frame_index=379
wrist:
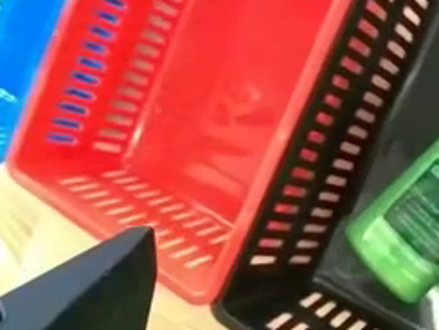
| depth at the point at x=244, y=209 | 0.20 meters |
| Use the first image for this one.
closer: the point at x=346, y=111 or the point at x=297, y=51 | the point at x=346, y=111 |
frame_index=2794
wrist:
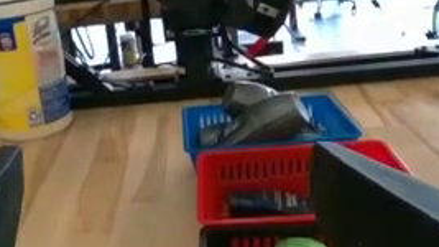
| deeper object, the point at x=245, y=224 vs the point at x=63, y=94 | the point at x=63, y=94 |
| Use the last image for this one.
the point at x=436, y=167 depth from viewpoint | 0.54 meters |
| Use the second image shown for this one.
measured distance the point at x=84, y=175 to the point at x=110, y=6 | 1.22 meters |
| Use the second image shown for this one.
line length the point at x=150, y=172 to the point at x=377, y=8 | 3.89 meters |
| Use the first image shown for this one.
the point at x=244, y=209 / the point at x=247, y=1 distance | 0.11 meters |
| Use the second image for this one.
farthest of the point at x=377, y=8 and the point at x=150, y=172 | the point at x=377, y=8 |
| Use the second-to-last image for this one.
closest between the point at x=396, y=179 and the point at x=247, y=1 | the point at x=396, y=179 |
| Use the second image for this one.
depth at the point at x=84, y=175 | 0.56 meters |
